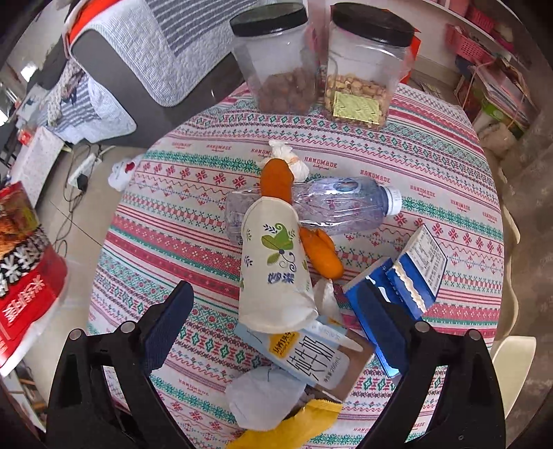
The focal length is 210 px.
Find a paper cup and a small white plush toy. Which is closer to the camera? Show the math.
Paper cup: at (277, 303), depth ≈ 12.2 cm
Small white plush toy: at (281, 149), depth ≈ 23.8 cm
Depths: 12.2 < 23.8
Closer: paper cup
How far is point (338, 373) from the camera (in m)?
0.132
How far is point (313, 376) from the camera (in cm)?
13.9
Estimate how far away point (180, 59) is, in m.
0.342
